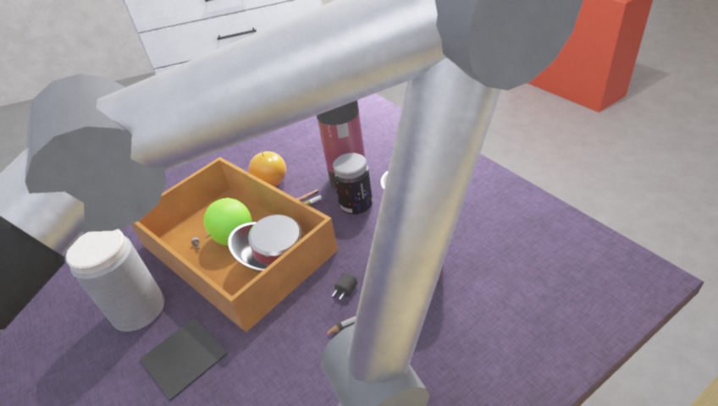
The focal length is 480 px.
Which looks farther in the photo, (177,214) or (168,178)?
(168,178)

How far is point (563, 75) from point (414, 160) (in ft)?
7.238

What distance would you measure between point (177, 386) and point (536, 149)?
1783 mm

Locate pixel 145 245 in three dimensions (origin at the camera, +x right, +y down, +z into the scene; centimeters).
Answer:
(-38.3, 7.7, 86.5)

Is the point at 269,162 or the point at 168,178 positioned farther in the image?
the point at 168,178

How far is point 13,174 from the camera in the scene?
303 mm

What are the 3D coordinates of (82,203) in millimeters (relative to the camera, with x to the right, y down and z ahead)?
(-182, 0, 318)

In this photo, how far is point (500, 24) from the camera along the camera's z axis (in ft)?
0.854

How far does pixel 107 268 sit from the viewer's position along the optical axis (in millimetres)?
652

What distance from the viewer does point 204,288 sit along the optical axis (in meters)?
0.729

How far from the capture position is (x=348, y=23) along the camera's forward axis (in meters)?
0.281

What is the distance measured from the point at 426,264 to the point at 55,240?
259 mm

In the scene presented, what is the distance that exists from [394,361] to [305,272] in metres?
0.348

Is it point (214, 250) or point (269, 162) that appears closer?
point (214, 250)

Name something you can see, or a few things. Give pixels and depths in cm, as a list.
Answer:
- tile (183,358): 68.6 cm
- can (273,238): 76.5 cm
- jar (116,279): 66.4 cm
- charger (345,286): 72.3 cm

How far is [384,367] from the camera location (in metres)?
0.445

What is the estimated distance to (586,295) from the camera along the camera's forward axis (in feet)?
2.265

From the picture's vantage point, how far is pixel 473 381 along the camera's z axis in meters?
0.615
